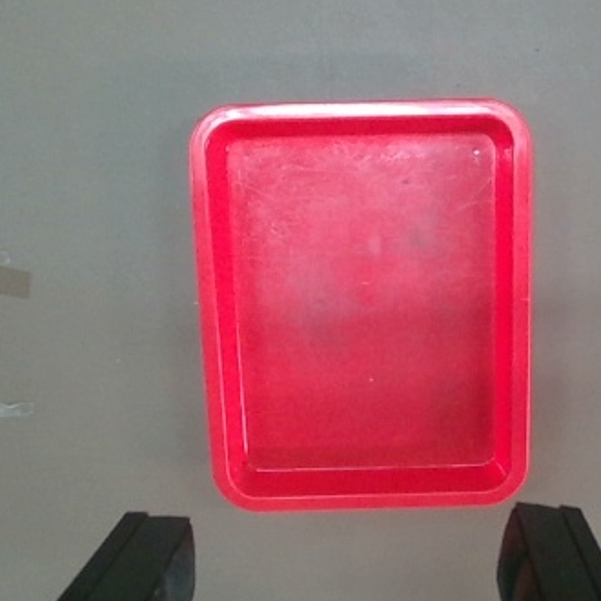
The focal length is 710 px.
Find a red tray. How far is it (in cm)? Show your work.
Pixel: (363, 228)
Opposite edges: (360, 102), (369, 506)
Apparent size = sqrt((369 - 360)^2 + (506 - 102)^2) = 404 px
Physical size: about 33.0 cm
Depth = focal length * physical size / apparent size = 710 * 33.0 / 404 = 58.0 cm
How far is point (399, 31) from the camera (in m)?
0.553
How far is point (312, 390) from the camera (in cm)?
60.1
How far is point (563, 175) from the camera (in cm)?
57.3
